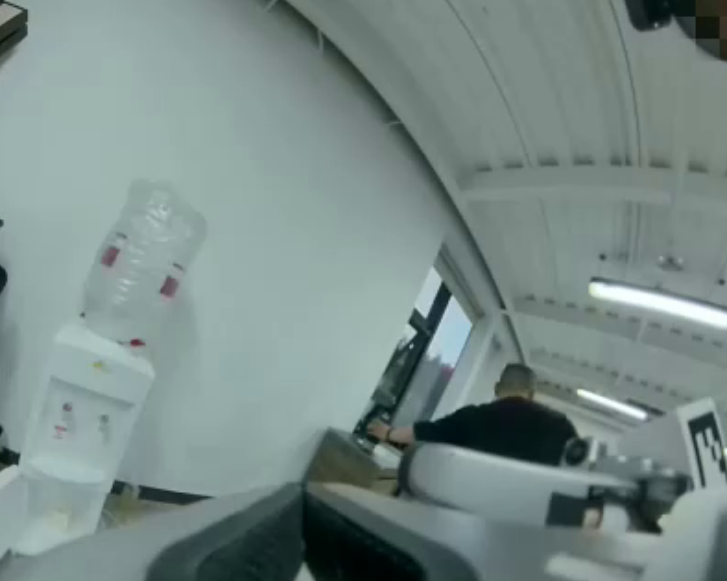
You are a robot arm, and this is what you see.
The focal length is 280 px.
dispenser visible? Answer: yes
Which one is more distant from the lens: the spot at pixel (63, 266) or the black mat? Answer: black mat not visible
